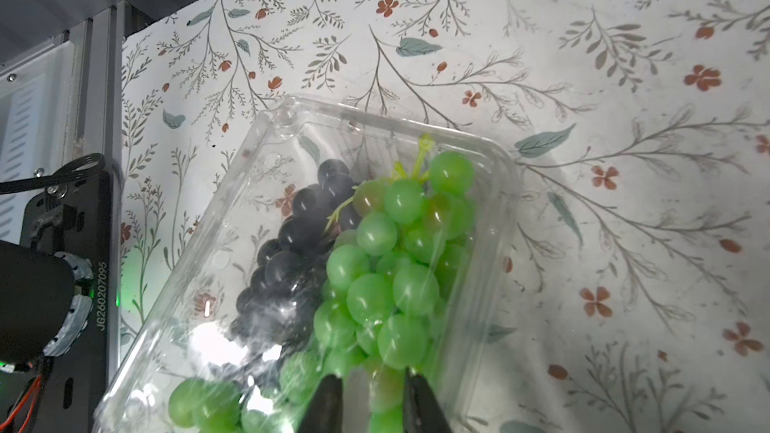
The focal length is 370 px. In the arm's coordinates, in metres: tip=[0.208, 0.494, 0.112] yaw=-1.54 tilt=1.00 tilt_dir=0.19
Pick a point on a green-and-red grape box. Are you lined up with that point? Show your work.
Green-and-red grape box: pixel (339, 269)
Going straight down, the gripper lands at: (425, 403)
Gap right in the picture ≈ -0.026 m
Gap up in the picture ≈ 0.045 m
Picture right, in the arm's axes = (cos(yaw), sin(yaw)) = (cos(-1.54), sin(-1.54)) = (0.031, -1.000)
Picture up, in the arm's axes = (-sin(yaw), cos(yaw)) = (1.000, 0.031)
Move = gap right × picture right + gap up × picture up = -0.026 × (0.031, -1.000) + 0.045 × (1.000, 0.031) = (0.044, 0.027) m
Goal = tip + move = (0.208, 0.494) + (0.044, 0.027) = (0.252, 0.521) m
Length of the move = √(0.044² + 0.027²) = 0.052 m
Lined up (within 0.02 m)? 0.052 ≥ 0.02, so no
